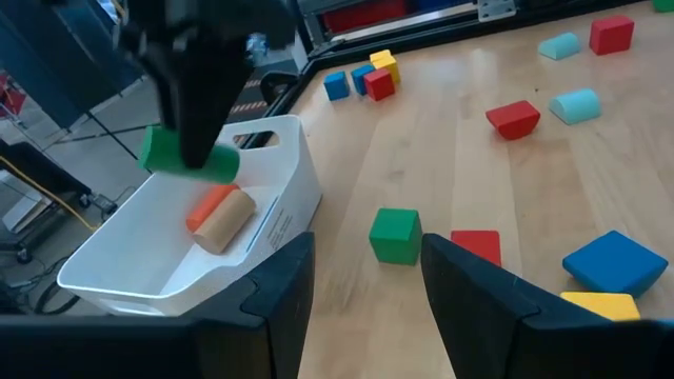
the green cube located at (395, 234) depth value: 24.0 cm.
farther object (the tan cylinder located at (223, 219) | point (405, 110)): Point (405, 110).
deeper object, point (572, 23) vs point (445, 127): Point (572, 23).
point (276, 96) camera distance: 58.5 cm.
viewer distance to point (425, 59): 51.9 cm.
